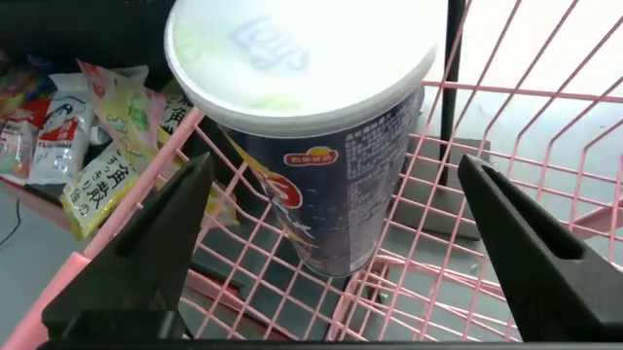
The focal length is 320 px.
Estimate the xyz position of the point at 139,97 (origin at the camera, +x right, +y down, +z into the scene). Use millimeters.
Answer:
(-149, -69, 281)

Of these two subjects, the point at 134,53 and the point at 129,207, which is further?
the point at 134,53

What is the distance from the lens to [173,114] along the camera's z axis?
1.733 feet

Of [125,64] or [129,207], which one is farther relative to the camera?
[125,64]

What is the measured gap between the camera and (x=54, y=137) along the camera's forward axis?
0.570 m

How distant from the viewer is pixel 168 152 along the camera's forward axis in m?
0.202

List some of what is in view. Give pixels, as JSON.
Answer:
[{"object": "can", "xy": [340, 194]}]

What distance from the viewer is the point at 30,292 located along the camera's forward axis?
1.109m

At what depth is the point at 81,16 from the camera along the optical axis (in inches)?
22.65

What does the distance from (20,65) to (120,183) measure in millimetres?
568

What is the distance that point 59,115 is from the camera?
1.923ft

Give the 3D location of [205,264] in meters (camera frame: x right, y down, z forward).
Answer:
(-0.129, 0.110, 0.398)

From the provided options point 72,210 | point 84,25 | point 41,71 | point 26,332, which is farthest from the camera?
point 41,71

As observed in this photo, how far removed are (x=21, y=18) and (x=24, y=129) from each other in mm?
264

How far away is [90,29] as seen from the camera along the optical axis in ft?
1.966

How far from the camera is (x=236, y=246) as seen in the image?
459 millimetres

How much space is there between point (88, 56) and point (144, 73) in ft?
0.569

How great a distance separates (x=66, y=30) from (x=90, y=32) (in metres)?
0.066
